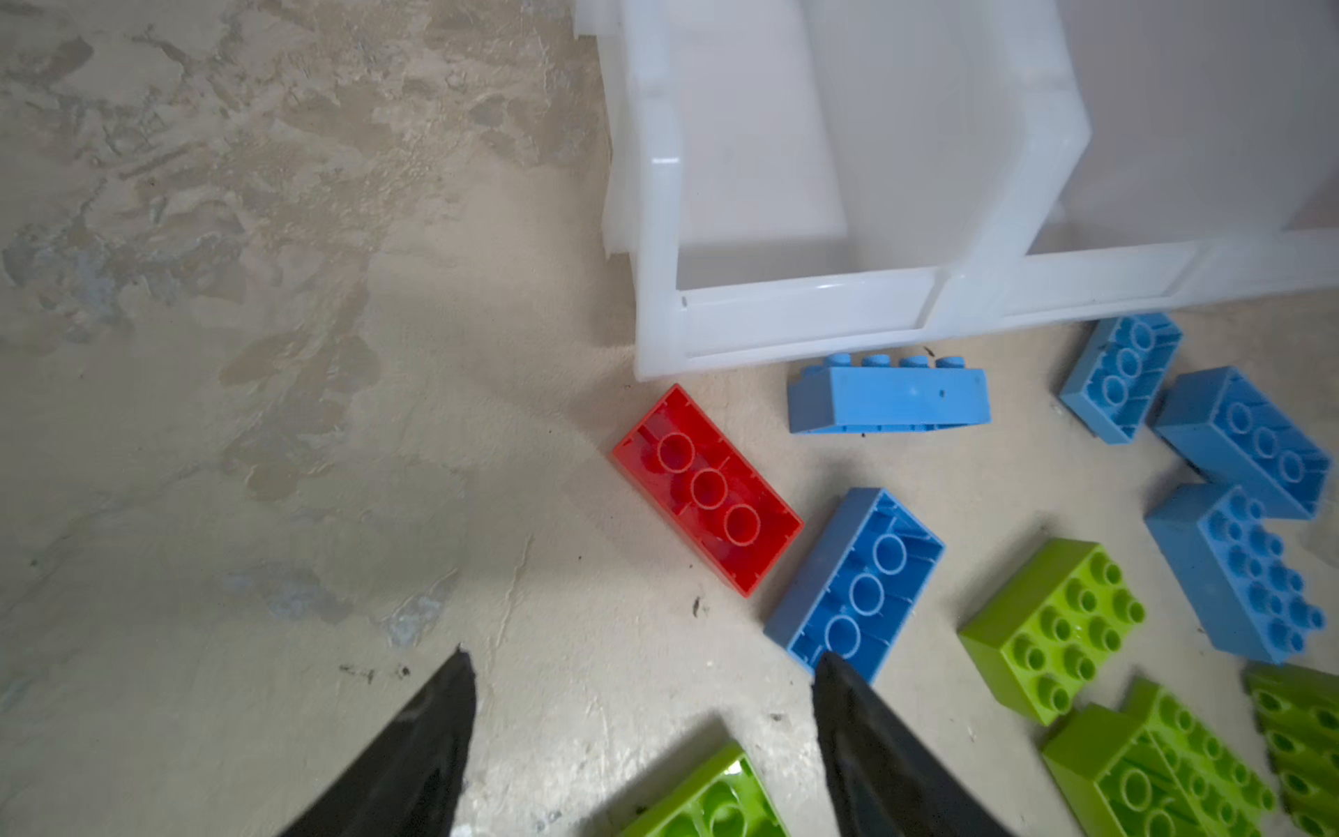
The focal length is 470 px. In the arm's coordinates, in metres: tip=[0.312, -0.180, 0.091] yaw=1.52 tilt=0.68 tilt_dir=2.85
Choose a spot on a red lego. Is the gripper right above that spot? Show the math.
Red lego: at (676, 457)
Where the gripper would land: (599, 600)
Error right in the image ~ 0.024 m
Error up in the image ~ 0.046 m
Image right, in the arm's axes = (cos(yaw), sin(yaw)) = (cos(1.52), sin(1.52)) = (0.051, 0.999)
Image up, in the arm's axes = (-sin(yaw), cos(yaw)) = (-0.999, 0.051)
Move = error right * image right + error up * image up = 0.024 * (0.051, 0.999) + 0.046 * (-0.999, 0.051) = (-0.045, 0.026) m
Target = tip + move = (0.312, -0.180) + (-0.045, 0.026) = (0.267, -0.154) m
Length of the move = sqrt((-0.045)**2 + 0.026**2) = 0.052 m
Lined up (within 0.02 m)? 0.052 >= 0.02, so no
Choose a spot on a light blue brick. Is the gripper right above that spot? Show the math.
Light blue brick: at (1109, 393)
Where the gripper would land: (599, 600)
Error right in the image ~ 0.232 m
Error up in the image ~ 0.076 m
Image right, in the arm's axes = (cos(yaw), sin(yaw)) = (cos(1.52), sin(1.52)) = (0.051, 0.999)
Image up, in the arm's axes = (-sin(yaw), cos(yaw)) = (-0.999, 0.051)
Move = error right * image right + error up * image up = 0.232 * (0.051, 0.999) + 0.076 * (-0.999, 0.051) = (-0.064, 0.236) m
Target = tip + move = (0.312, -0.180) + (-0.064, 0.236) = (0.248, 0.056) m
Length of the move = sqrt((-0.064)**2 + 0.236**2) = 0.245 m
Lined up (within 0.02 m)? 0.245 >= 0.02, so no
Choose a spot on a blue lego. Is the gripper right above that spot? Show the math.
Blue lego: at (853, 594)
Where the gripper would land: (599, 600)
Error right in the image ~ 0.090 m
Error up in the image ~ 0.001 m
Image right, in the arm's axes = (cos(yaw), sin(yaw)) = (cos(1.52), sin(1.52)) = (0.051, 0.999)
Image up, in the arm's axes = (-sin(yaw), cos(yaw)) = (-0.999, 0.051)
Move = error right * image right + error up * image up = 0.090 * (0.051, 0.999) + 0.001 * (-0.999, 0.051) = (0.004, 0.090) m
Target = tip + move = (0.312, -0.180) + (0.004, 0.090) = (0.316, -0.090) m
Length of the move = sqrt(0.004**2 + 0.090**2) = 0.090 m
Lined up (within 0.02 m)? 0.090 >= 0.02, so no
